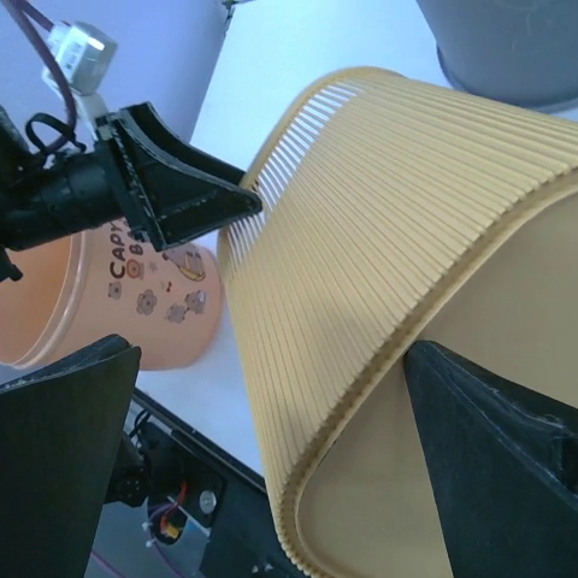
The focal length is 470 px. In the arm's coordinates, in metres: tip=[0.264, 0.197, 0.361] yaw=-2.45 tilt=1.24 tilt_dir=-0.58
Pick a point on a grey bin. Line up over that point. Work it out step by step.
Grey bin: pixel (550, 54)
Going straight down, the gripper lands at: (314, 352)
Offset right in the image ≈ 0.059 m
Offset up in the image ≈ 0.275 m
Image right, in the arm's axes = (cos(yaw), sin(yaw)) = (cos(-2.45), sin(-2.45)) = (-0.770, -0.638)
Image up, in the arm's axes = (-sin(yaw), cos(yaw)) = (0.638, -0.770)
Move = offset right · image right + offset up · image up = 0.059 · (-0.770, -0.638) + 0.275 · (0.638, -0.770) = (0.130, -0.249) m
Target = tip + move = (0.264, 0.197) + (0.130, -0.249) = (0.394, -0.052) m
Length of the move = √(0.130² + (-0.249)²) = 0.281 m
Lined up before the move (within 0.02 m)? 0.281 ≥ 0.02, so no
